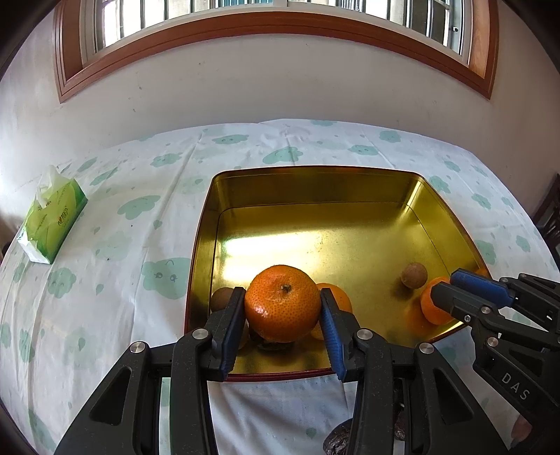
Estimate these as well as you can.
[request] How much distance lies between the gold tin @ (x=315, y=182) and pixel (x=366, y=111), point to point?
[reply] approximately 18.3 inches
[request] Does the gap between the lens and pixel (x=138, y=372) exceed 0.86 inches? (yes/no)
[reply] yes
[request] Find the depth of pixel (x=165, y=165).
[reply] approximately 12.1 inches
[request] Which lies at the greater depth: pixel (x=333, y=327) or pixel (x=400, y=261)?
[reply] pixel (x=400, y=261)
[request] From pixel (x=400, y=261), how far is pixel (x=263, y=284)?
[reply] approximately 6.1 inches
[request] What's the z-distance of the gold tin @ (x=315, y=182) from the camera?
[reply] approximately 8.6 inches
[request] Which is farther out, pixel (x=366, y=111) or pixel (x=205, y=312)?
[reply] pixel (x=366, y=111)
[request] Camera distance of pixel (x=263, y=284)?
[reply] approximately 4.0 inches
